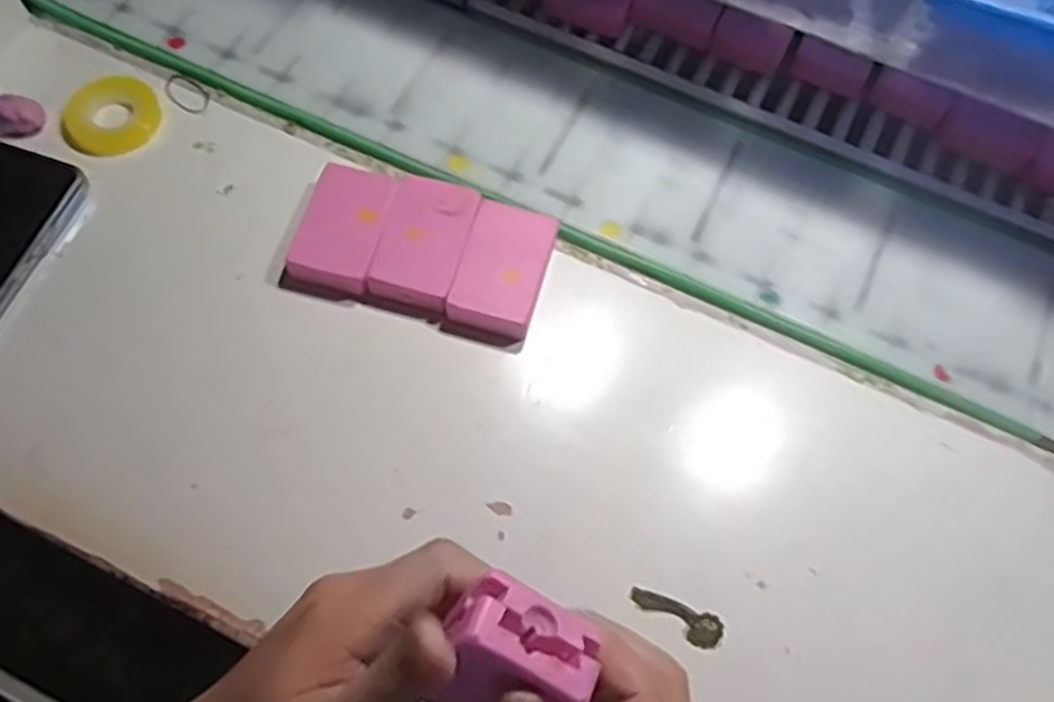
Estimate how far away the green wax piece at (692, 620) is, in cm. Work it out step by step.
Opposite edges: (630, 598), (724, 635)
Real span ≈ 4.7 cm
Apparent span = √((724 − 630)² + (635 − 598)²) = 101 px
Focal length ≈ 820 px
Distance = focal length × real span / apparent span = 820 × 4.7 / 101 = 38.2 cm
